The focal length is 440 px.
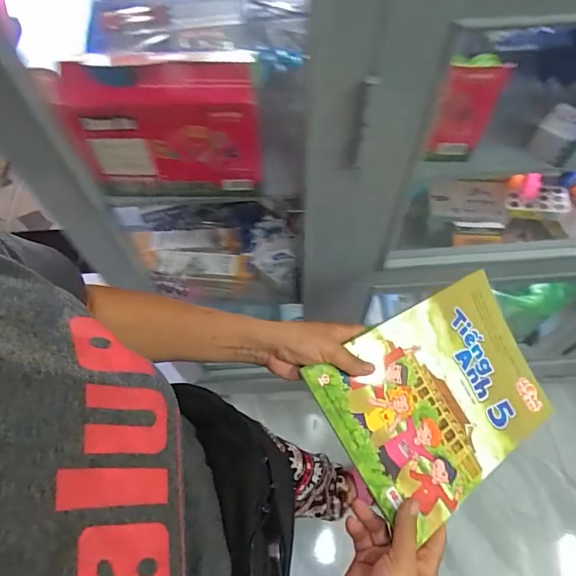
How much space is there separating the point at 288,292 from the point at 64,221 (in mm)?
346

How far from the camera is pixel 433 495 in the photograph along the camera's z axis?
0.45 meters

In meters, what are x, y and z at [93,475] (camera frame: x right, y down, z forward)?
(-0.107, 0.103, 0.241)

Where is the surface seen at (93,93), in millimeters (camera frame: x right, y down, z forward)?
(-192, -193, 434)

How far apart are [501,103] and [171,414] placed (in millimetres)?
605

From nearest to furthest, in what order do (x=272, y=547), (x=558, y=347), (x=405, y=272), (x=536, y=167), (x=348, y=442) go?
(x=272, y=547)
(x=348, y=442)
(x=536, y=167)
(x=405, y=272)
(x=558, y=347)

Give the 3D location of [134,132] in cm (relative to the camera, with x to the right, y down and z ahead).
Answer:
(-16.1, -16.4, 46.2)

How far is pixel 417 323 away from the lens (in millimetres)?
509

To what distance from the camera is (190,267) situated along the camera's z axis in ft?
2.38

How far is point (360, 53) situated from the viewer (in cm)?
43.7

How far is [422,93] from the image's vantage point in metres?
0.38

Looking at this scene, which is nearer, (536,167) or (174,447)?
(174,447)

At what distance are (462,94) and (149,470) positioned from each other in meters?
0.47

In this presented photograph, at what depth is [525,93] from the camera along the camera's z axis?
600mm

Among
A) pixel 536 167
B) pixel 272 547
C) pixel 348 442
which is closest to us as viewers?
pixel 272 547

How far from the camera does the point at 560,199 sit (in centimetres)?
80.6

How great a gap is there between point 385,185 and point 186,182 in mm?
231

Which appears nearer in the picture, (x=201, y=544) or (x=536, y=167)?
(x=201, y=544)

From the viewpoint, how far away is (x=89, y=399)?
25.7 centimetres

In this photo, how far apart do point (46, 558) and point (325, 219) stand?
1.415 ft

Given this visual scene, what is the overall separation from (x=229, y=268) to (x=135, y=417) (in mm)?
461

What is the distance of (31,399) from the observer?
0.23 m

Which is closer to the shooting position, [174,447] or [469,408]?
[174,447]
